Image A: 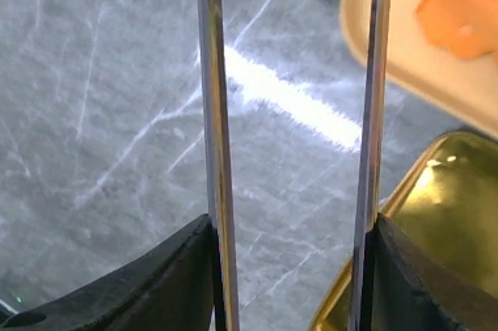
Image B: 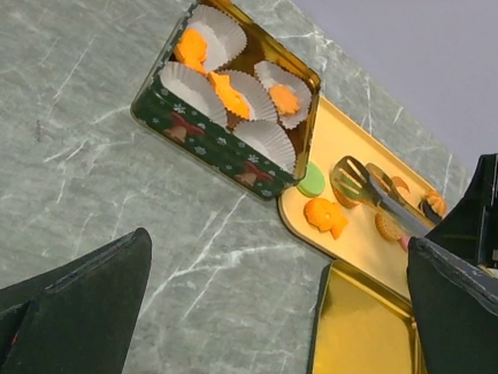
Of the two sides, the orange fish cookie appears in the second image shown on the right.
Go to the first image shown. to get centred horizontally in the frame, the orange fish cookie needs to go left.
